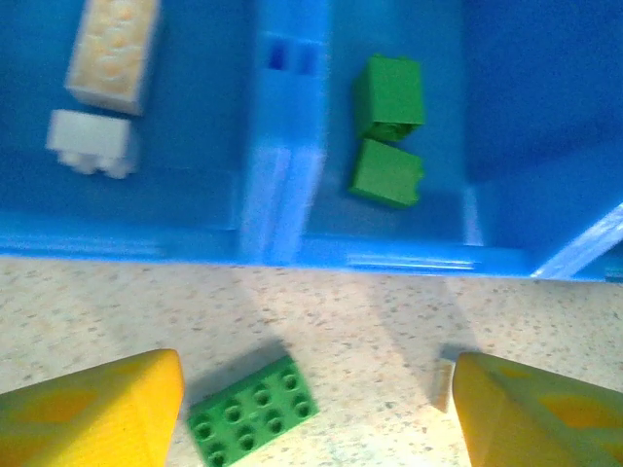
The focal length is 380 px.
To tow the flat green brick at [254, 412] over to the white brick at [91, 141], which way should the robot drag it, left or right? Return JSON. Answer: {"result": "left"}
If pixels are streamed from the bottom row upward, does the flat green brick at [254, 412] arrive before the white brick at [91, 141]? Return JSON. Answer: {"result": "yes"}
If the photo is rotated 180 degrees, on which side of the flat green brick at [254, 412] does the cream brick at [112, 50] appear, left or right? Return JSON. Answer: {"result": "right"}
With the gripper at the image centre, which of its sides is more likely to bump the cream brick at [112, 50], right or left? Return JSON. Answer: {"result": "left"}
